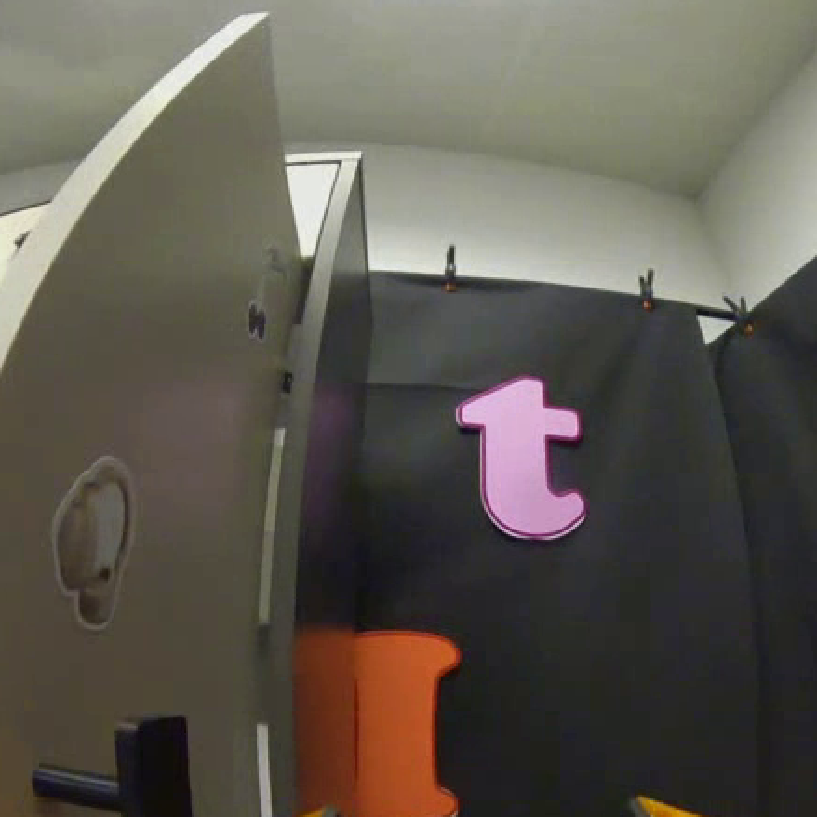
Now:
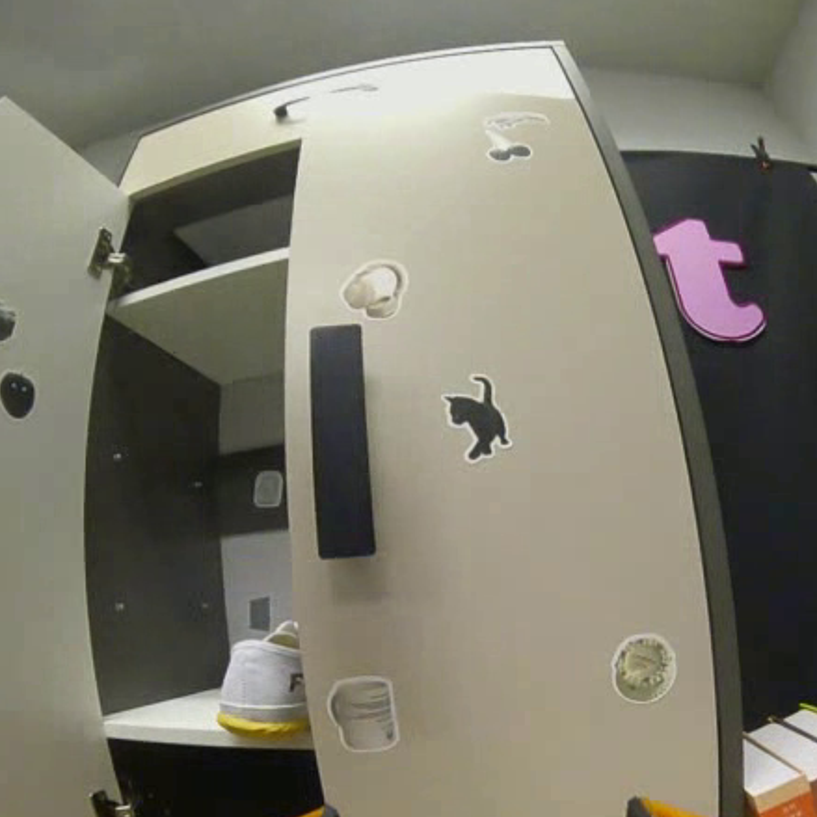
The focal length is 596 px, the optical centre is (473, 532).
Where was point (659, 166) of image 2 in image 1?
[522, 302]
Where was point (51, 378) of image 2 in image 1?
out of view
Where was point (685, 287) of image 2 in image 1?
[494, 467]
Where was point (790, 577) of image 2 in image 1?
[548, 812]
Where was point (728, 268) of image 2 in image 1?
[555, 445]
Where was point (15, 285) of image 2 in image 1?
out of view
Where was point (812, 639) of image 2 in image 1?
out of view
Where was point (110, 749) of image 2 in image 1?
out of view
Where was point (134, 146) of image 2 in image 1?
out of view
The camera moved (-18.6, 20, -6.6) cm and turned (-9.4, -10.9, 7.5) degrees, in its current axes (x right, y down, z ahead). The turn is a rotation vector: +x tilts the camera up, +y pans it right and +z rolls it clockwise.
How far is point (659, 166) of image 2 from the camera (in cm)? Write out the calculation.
In image 1: (522, 302)
Lens distortion: too large to triangulate
Estimated depth ≈ 91.8 cm
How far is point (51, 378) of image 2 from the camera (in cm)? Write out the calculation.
In image 1: out of view, so can't triangulate
Estimated depth ≈ 41.1 cm
